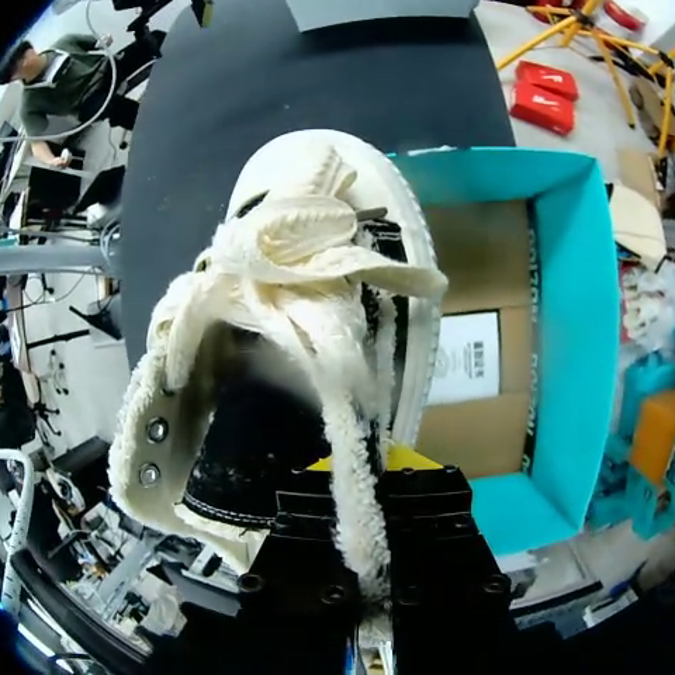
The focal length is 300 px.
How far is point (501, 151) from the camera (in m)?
0.182
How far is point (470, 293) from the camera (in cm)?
35.0
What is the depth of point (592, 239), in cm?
20.8
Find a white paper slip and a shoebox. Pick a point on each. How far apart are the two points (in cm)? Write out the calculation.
White paper slip: pixel (467, 362), depth ~ 36.4 cm
Shoebox: pixel (518, 217), depth ~ 32.3 cm
Gap in the image plane ~ 19.3 cm
Depth gap = 36.4 - 32.3 = 4.1 cm
Distance = sqrt(gap in the image plane**2 + depth gap**2) = sqrt(19.3**2 + 4.1**2) = 19.7 cm
